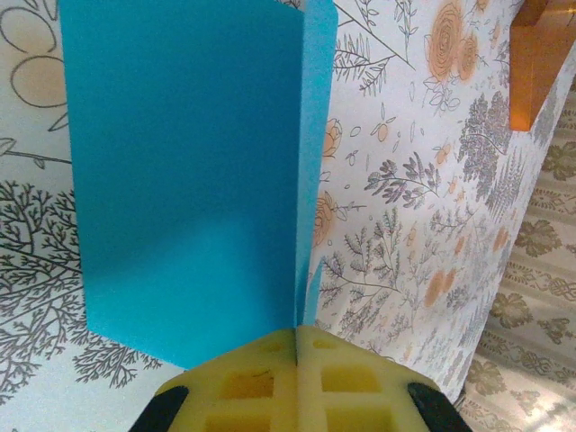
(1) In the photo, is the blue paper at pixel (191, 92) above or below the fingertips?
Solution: The blue paper at pixel (191, 92) appears above the fingertips in the photo.
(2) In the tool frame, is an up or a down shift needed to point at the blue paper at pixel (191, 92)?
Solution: You'd move up.
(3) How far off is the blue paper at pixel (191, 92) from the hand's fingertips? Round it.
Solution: About 0.07m from the blue paper at pixel (191, 92).
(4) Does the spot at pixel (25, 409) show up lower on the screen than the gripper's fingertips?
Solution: Yes.
